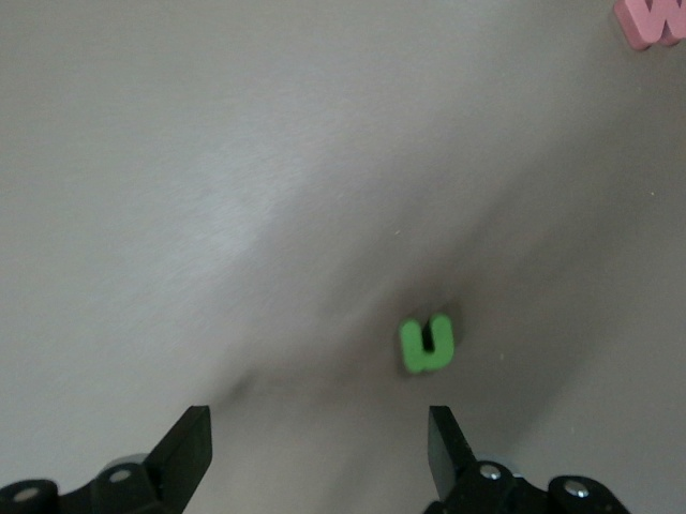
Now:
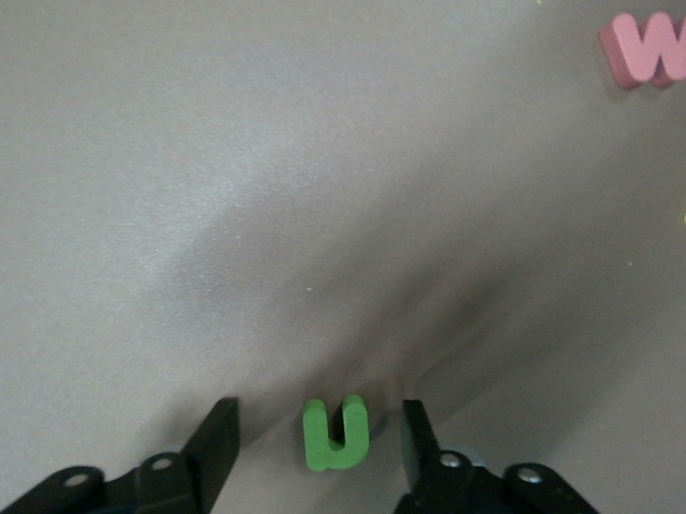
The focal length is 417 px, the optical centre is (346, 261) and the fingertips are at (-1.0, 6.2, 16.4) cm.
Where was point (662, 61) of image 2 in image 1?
[668, 25]
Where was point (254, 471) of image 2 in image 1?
[364, 377]
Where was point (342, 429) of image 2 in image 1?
[431, 339]
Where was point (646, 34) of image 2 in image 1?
[653, 4]
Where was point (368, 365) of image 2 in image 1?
[447, 290]
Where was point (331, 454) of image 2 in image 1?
[425, 358]
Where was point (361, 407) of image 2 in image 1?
[445, 321]
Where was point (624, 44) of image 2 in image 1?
[635, 14]
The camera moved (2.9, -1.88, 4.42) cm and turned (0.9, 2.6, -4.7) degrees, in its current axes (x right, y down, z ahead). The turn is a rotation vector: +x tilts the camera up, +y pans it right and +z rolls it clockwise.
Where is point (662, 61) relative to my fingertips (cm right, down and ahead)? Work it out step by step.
Match in image 1: (668, 25)
Lens distortion: small
Corrected for the turn = (668, 25) rotated by (-0.9, -2.6, 4.7) degrees = (653, 66)
Shift in x = 653 − 662 = -9 px, too small to triangulate
Depth ≈ 15.1 cm
Right of the camera ≈ 11.6 cm
Down from the camera ≈ -7.3 cm
Offset = (right, down, depth) − fingertips = (11.6, -7.3, 15.1) − (-1.0, 6.2, 16.4) = (12.6, -13.5, -1.3) cm
If I closed now, would that point be between the fingertips? no
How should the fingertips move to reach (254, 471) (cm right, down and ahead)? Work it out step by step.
Match in image 1: (364, 377)
Lens distortion: small
Corrected for the turn = (364, 377) rotated by (-0.9, -2.6, 4.7) degrees = (335, 384)
Shift in y = 384 − 471 = -87 px
Pixels from centre = 384 − 261 = 123 px
Depth = (focal length × move down − pixels from centre × move ahead) ÷ shift = (417 × (-1.88) − 123 × 4.42) ÷ (-87) = (-783.96 − 543.66) ÷ (-87) = -1327.62 ÷ (-87) = 15.3 cm
Right of the camera = (x − centre x) × depth ÷ focal length = (254 − 346) × 15.3 ÷ 417 = -3.4 cm
Down from the camera = (y − centre y) × depth ÷ focal length = (471 − 261) × 15.3 ÷ 417 = 7.7 cm
Offset = (right, down, depth) − fingertips = (-3.4, 7.7, 15.3) − (-1.0, 6.2, 16.4) = (-2.4, 1.5, -1.1) cm
If I closed now, would that point be between the fingertips? maybe
